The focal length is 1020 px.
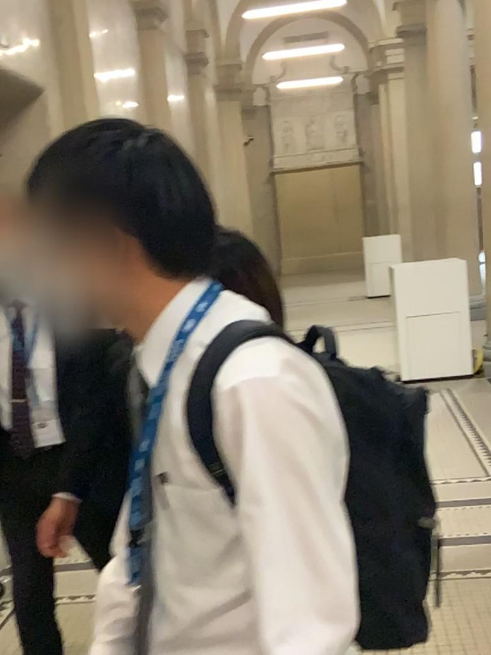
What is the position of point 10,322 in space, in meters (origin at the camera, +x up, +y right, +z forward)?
(0.01, -0.72, 3.13)

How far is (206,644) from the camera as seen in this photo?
1.36 meters

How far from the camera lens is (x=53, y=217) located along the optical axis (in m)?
1.35

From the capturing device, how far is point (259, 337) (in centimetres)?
125

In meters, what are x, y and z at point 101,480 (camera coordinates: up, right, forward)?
(-0.48, -0.45, 3.15)

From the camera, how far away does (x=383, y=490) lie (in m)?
1.36

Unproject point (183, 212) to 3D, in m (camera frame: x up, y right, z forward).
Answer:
(0.15, -0.08, 1.32)

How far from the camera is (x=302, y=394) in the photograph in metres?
1.21

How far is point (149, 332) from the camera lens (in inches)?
54.1

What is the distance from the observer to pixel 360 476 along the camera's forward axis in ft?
4.46

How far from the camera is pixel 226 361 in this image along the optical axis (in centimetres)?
122

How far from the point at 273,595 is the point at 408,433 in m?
0.32

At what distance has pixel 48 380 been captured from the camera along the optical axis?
10.1ft
